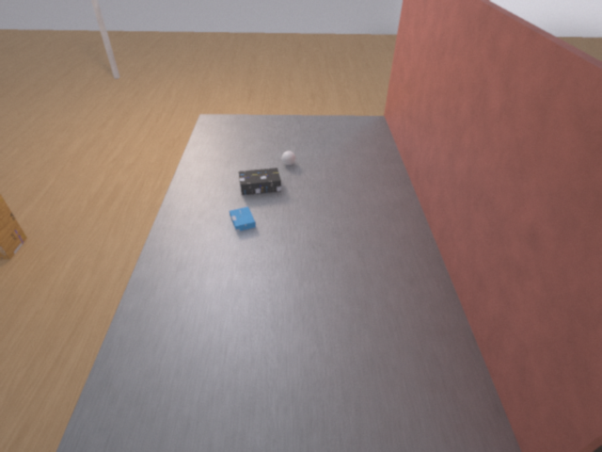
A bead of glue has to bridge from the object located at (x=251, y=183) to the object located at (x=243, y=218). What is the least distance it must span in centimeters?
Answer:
9.0 centimetres
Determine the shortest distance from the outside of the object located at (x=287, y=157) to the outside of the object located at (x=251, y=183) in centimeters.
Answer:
7.6 centimetres
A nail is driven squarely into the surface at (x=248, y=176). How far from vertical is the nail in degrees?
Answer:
0 degrees
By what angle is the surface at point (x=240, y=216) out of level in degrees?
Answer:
0 degrees
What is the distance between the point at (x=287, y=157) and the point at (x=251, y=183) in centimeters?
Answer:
20.2 centimetres
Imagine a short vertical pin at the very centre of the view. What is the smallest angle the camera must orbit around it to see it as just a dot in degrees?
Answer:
49 degrees
